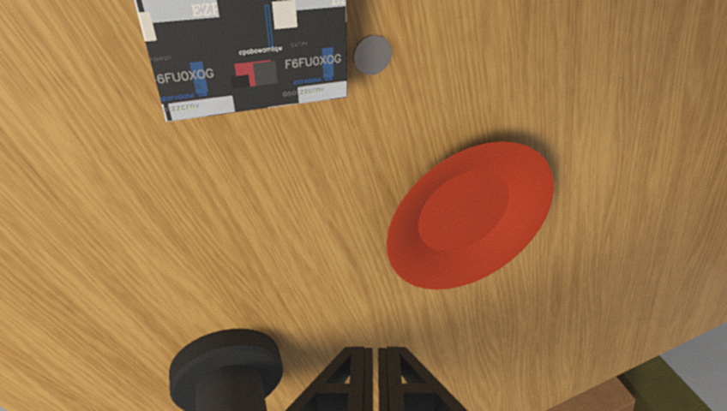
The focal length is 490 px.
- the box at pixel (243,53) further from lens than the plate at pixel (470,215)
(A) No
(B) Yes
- A
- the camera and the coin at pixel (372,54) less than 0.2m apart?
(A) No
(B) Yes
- A
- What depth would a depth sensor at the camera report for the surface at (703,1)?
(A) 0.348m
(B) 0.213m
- A
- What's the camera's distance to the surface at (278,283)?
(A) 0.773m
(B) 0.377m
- B
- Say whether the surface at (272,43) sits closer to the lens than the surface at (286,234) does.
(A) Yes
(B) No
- A
